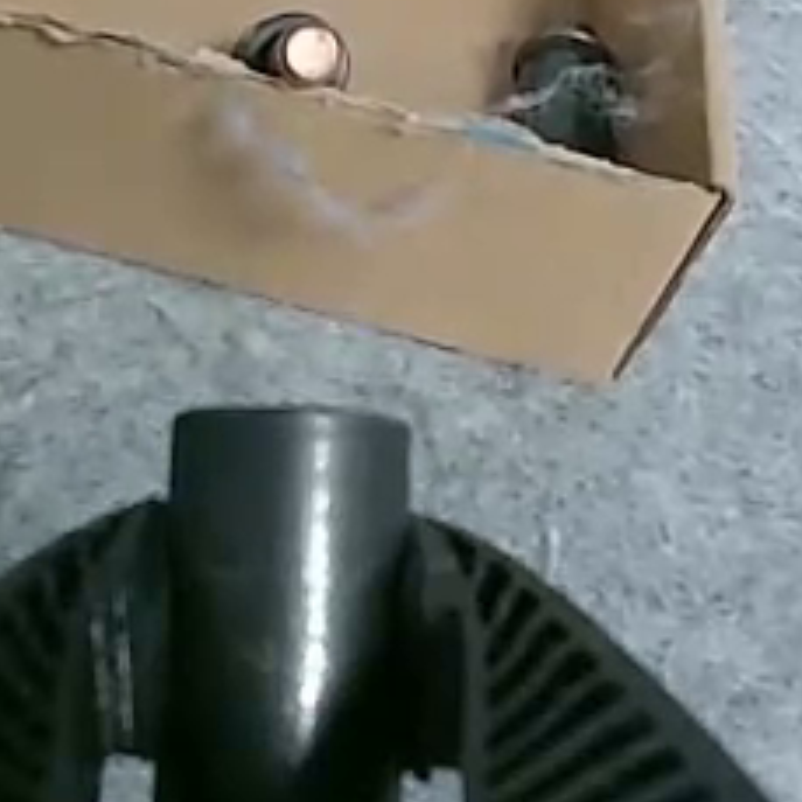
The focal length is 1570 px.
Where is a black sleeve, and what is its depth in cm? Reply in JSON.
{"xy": [274, 646], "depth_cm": 11.7}
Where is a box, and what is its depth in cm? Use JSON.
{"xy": [85, 127], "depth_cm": 24.3}
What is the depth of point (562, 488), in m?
0.260
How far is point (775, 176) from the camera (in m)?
0.336
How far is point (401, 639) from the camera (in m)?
0.122
